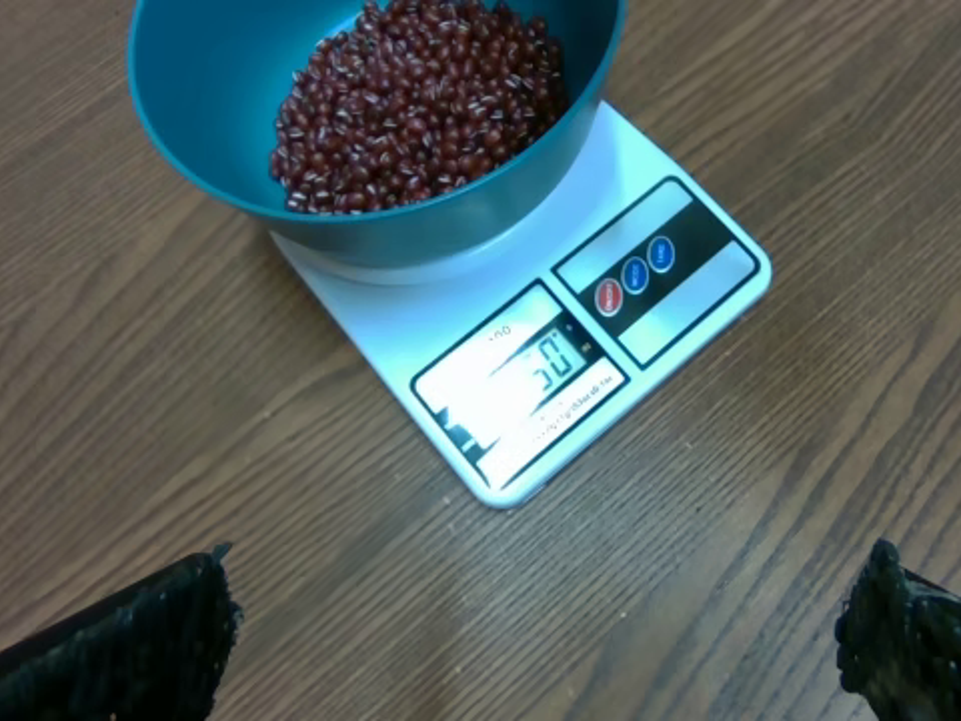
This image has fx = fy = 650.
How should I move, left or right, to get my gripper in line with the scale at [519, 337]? Left
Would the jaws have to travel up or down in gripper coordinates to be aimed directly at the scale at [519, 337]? Down
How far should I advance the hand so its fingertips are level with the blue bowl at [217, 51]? 20.5 centimetres
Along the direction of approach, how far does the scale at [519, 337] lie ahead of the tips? 16.5 centimetres
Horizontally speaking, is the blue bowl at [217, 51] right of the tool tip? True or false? False
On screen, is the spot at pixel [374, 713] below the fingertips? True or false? True
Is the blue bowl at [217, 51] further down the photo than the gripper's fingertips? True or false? False
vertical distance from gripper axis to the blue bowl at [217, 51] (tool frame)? Up: 7.1 centimetres
